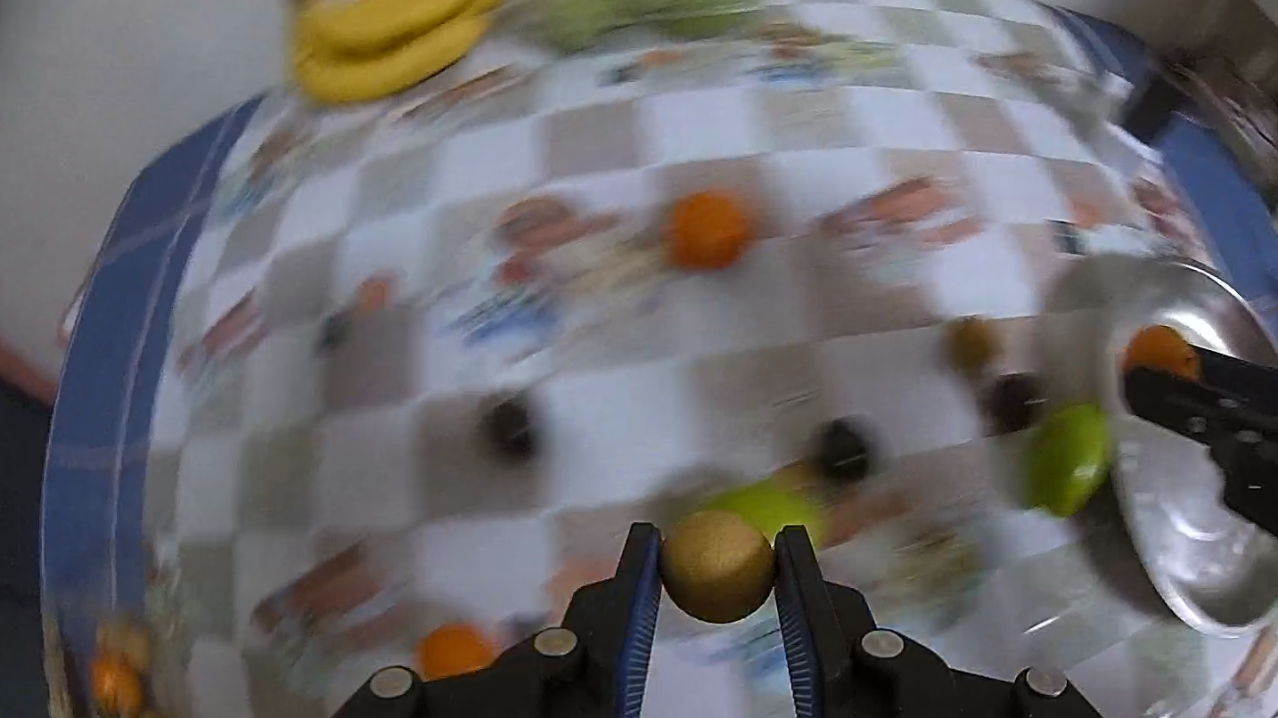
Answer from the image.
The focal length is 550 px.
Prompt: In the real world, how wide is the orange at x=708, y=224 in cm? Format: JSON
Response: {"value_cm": 4.0}

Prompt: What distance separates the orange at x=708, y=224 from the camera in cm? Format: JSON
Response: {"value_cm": 24.3}

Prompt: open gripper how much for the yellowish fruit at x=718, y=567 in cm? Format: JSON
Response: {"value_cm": 2.4}

